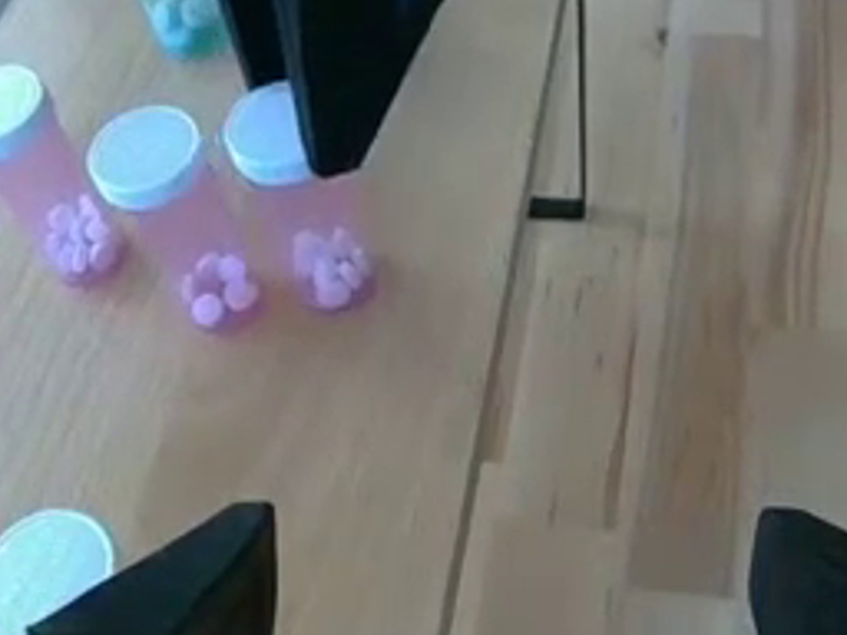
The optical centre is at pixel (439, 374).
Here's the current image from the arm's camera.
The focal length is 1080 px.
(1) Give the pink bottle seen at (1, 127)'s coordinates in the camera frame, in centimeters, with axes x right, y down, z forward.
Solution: (-10.6, -6.0, 26.1)
